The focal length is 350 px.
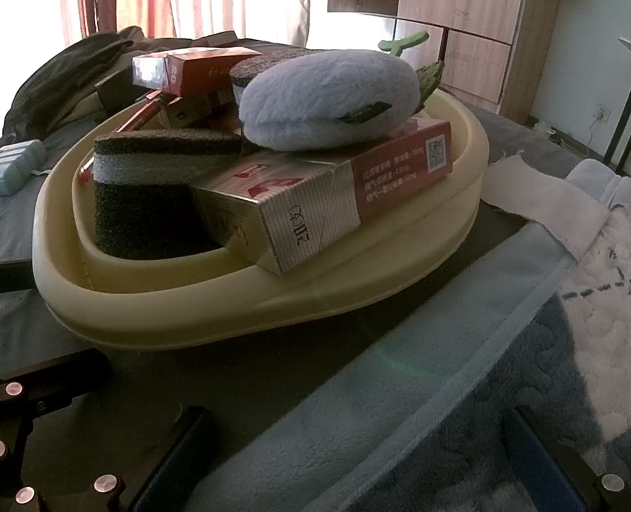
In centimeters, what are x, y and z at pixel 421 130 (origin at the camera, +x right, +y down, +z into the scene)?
(3.6, -4.6, 11.4)

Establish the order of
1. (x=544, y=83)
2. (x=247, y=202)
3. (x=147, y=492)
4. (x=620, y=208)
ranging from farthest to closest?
(x=544, y=83), (x=620, y=208), (x=247, y=202), (x=147, y=492)

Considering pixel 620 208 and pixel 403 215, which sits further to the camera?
pixel 620 208

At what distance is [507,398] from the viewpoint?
0.098 m

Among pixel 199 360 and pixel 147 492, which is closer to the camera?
pixel 147 492

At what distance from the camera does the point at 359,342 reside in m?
0.128

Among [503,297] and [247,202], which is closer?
[247,202]

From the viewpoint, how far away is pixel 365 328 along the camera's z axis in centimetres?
13.3

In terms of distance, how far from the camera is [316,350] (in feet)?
0.419

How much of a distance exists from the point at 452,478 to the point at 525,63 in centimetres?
188.7

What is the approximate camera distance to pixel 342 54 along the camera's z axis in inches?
3.82

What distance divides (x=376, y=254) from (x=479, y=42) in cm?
175.8

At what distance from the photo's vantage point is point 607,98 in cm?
118.9

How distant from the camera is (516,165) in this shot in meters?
0.208

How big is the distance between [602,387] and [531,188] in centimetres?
13.4

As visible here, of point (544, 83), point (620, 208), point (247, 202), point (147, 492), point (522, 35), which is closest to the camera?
point (147, 492)

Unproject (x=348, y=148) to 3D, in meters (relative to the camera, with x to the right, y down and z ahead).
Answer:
(0.010, -0.035, 0.107)

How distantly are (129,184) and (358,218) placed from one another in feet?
0.286

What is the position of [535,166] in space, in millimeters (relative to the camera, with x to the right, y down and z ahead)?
(159, -74, 216)

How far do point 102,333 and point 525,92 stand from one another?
1.996 meters

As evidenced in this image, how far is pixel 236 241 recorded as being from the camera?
0.356 feet

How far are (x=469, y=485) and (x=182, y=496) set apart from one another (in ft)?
0.283

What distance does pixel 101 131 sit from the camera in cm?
22.7
